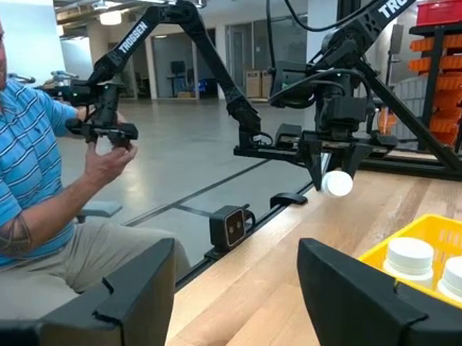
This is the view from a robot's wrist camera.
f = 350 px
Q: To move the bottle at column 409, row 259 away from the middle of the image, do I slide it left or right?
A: right
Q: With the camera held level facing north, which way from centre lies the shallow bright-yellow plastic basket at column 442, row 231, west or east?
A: east
